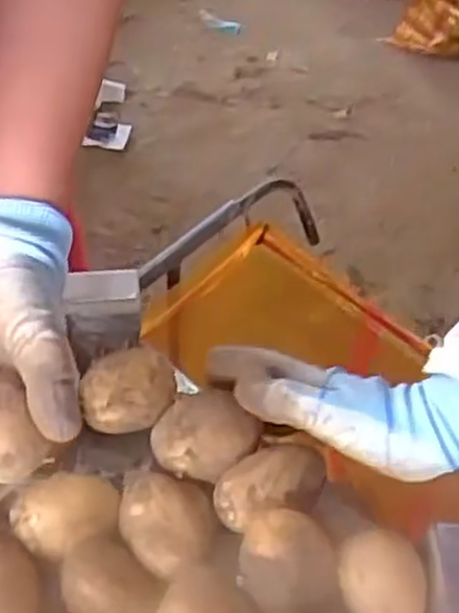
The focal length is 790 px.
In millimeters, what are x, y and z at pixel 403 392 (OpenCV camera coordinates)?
(99, 49, 453)

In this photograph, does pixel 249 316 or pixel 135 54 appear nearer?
pixel 249 316

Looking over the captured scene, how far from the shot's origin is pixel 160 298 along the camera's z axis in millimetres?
631

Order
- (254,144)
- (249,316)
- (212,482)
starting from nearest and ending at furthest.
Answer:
(212,482) < (249,316) < (254,144)

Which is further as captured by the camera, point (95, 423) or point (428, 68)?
point (428, 68)

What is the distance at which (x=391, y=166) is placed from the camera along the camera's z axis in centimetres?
165.4

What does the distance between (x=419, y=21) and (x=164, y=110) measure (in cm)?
60.4

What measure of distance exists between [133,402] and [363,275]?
40.87 inches

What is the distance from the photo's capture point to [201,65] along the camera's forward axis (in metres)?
1.784

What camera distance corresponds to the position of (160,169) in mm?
1627

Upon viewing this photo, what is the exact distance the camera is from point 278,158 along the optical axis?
1.666 m

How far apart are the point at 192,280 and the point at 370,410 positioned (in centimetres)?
24.6

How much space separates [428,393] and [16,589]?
9.89 inches

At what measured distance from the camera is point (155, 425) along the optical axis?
49.0 centimetres

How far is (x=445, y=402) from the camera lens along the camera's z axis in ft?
1.398

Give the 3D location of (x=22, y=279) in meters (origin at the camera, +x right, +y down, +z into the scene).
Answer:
(-0.099, -0.013, 0.378)

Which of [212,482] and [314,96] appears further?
[314,96]

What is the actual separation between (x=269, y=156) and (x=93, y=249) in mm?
444

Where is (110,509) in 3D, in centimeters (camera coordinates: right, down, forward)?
(-7.1, 12.0, 47.1)

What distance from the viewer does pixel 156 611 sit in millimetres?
437

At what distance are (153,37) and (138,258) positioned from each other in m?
0.617

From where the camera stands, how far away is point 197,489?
1.565 feet

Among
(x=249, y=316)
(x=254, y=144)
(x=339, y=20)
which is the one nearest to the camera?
(x=249, y=316)
